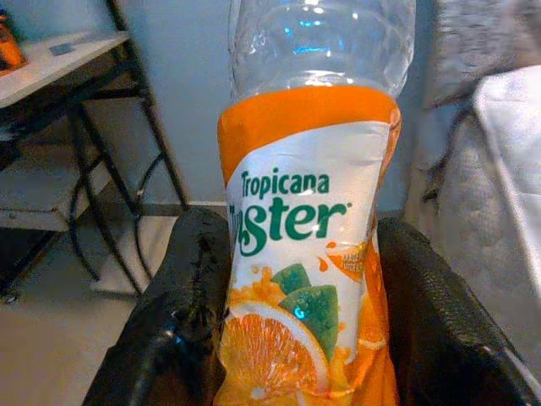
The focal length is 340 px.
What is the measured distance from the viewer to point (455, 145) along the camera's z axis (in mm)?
606

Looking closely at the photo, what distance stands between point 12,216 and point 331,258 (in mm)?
1137

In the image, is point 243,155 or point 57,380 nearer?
point 243,155

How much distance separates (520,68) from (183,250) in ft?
2.140

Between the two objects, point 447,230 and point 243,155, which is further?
point 447,230

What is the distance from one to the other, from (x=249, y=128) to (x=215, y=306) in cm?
3.5

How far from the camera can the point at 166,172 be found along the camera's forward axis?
107.4cm

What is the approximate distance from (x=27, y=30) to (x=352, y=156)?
1.151 meters

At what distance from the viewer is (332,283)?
6.2cm

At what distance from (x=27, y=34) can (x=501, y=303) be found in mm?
1192

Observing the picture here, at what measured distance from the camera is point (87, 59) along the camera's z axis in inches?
26.69

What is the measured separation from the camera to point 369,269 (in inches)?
2.76

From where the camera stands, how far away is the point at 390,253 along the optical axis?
7.6 cm

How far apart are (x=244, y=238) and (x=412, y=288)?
1.36 inches

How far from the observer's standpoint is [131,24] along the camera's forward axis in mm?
826

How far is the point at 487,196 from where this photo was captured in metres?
0.466

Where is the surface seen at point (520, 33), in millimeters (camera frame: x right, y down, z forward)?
(361, -245, 499)

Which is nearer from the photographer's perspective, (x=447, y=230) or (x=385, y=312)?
(x=385, y=312)

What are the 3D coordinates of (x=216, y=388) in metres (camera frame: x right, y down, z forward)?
(-0.011, 0.035, 0.063)

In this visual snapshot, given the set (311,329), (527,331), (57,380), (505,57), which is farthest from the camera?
(57,380)

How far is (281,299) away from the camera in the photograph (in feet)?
0.202

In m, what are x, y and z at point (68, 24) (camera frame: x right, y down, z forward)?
(-0.526, -0.451, 0.860)

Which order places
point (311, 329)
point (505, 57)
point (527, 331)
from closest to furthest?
1. point (311, 329)
2. point (527, 331)
3. point (505, 57)
